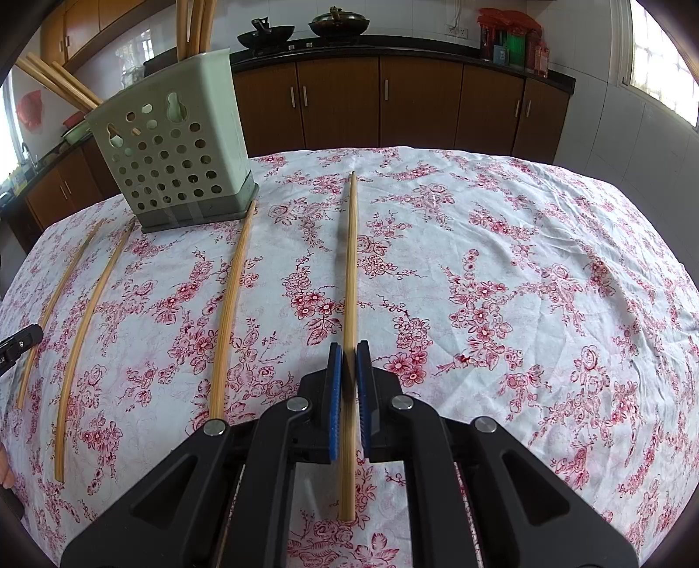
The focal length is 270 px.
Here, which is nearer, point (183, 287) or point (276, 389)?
point (276, 389)

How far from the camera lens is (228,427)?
0.206 ft

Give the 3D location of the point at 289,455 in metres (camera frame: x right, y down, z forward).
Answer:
(-0.015, 0.043, 0.057)

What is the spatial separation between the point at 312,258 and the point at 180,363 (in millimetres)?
110

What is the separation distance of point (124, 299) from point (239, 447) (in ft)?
0.608

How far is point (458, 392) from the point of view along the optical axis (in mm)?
116

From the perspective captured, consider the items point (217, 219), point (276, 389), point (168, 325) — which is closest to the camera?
point (276, 389)

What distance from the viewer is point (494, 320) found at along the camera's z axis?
0.141m

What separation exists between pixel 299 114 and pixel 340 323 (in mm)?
1314

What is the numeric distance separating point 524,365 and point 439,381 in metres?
0.053

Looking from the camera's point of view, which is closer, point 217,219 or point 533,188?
point 217,219

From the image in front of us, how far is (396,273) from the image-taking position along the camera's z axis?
0.170 m

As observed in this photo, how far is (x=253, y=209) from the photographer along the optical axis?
21.9cm

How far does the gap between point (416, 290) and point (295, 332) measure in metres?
0.075

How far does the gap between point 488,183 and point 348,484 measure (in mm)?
297

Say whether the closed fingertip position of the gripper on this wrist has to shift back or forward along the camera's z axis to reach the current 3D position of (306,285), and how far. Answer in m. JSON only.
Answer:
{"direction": "forward", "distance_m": 0.036}

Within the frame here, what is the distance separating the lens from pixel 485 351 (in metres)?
0.130

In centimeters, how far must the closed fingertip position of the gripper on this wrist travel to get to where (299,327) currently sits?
3.5

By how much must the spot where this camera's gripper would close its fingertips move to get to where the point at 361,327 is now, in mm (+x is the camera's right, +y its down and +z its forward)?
(6, -13, 15)

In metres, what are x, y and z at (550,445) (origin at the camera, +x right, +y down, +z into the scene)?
(0.102, 0.081, 0.089)

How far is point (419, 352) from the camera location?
13.3cm

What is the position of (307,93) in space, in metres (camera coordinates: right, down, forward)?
(-0.197, -0.900, 1.036)

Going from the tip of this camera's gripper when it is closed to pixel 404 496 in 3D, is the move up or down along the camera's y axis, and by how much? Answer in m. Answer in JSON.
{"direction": "down", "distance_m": 0.054}

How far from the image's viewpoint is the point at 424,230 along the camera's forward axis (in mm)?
199

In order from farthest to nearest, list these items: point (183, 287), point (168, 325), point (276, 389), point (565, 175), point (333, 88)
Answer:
point (333, 88), point (565, 175), point (183, 287), point (168, 325), point (276, 389)

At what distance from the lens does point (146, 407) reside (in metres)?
0.109

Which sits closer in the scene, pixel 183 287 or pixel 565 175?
pixel 183 287
